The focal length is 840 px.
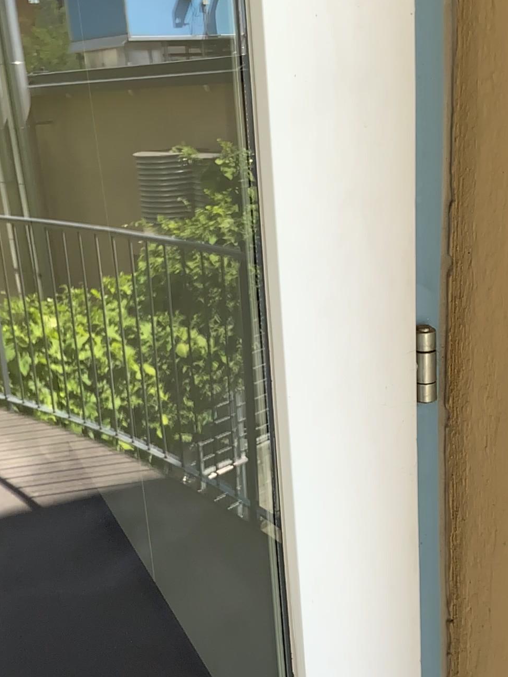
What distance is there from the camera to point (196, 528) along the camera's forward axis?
6.84ft

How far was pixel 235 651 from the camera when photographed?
2.06 metres

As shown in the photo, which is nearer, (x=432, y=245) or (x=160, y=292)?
(x=432, y=245)

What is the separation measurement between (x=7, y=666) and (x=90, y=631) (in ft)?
0.83

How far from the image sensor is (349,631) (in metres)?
0.78

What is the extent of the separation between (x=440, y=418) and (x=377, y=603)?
18cm

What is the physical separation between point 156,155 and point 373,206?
125 centimetres

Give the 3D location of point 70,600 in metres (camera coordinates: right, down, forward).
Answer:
(-0.59, 0.84, 2.67)

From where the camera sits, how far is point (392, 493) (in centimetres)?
75

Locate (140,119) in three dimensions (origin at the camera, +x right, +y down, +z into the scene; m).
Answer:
(-0.25, -0.49, 1.90)

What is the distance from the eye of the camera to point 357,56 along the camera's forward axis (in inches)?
25.0

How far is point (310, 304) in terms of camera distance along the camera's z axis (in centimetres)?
67

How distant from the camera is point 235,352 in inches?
65.1

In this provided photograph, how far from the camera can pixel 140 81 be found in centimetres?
182

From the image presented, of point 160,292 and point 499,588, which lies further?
point 160,292

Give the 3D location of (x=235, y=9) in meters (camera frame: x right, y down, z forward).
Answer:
(-0.01, -0.25, 0.65)

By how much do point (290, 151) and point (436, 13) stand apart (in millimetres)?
175

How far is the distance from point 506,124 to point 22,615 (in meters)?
2.43

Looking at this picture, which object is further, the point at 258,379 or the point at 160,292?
the point at 160,292

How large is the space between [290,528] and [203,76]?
1.08 meters

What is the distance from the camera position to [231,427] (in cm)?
183
